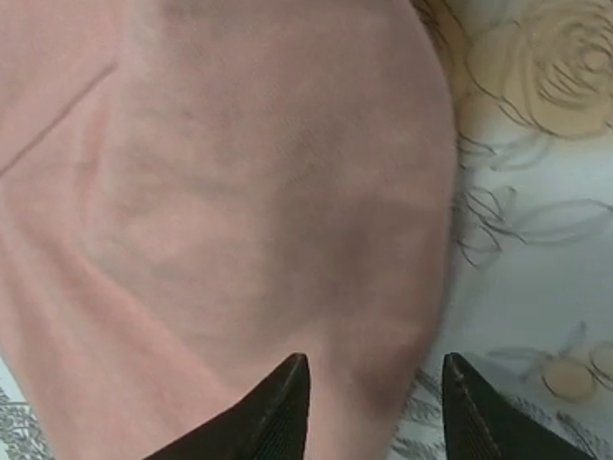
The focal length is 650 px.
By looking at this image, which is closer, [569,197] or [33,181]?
[569,197]

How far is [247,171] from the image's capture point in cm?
12.5

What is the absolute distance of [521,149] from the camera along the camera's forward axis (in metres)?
0.128

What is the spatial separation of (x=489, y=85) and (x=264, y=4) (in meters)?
0.048

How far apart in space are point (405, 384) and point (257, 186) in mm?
65

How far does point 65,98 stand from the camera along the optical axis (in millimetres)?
188

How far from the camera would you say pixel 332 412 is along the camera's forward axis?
16.0 cm

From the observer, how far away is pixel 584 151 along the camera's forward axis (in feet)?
0.400

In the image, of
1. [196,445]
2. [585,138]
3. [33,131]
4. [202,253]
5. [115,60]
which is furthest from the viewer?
[33,131]

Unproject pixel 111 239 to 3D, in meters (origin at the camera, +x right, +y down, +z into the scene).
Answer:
(-0.045, 0.002, 0.157)

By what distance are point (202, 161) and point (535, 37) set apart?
67mm

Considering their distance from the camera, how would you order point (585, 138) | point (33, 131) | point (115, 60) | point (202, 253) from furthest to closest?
point (33, 131), point (115, 60), point (202, 253), point (585, 138)

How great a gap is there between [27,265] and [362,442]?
4.88 inches

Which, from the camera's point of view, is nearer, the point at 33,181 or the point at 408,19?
the point at 408,19

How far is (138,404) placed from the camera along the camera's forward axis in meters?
0.208

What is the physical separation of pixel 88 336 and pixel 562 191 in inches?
5.99

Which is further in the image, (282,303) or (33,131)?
(33,131)

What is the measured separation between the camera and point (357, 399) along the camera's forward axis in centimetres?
15.7

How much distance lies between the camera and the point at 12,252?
0.220 m

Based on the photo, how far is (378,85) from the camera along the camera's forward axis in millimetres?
116

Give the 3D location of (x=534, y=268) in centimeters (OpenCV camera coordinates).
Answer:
(4.8, 0.8, 13.4)

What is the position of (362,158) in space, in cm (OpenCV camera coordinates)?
(1.1, -1.4, 12.5)

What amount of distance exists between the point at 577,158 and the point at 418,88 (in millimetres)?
35
